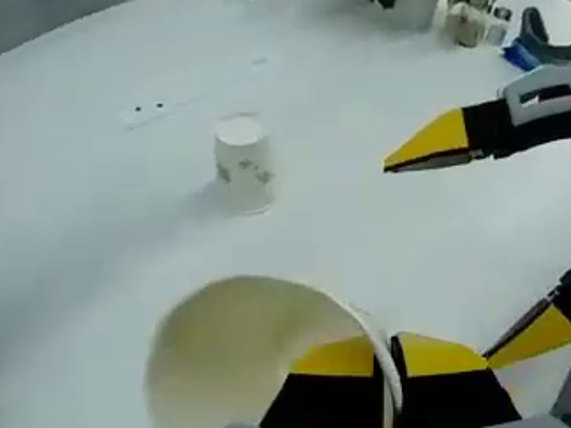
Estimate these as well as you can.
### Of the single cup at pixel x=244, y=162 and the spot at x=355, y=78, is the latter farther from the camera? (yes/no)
yes

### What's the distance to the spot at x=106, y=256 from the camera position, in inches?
14.3 in

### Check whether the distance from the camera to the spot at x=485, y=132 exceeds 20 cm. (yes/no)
no

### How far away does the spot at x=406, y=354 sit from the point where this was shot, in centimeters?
9.4 cm

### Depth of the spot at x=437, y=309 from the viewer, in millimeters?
314 mm

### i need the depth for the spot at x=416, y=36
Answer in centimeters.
70.5 cm

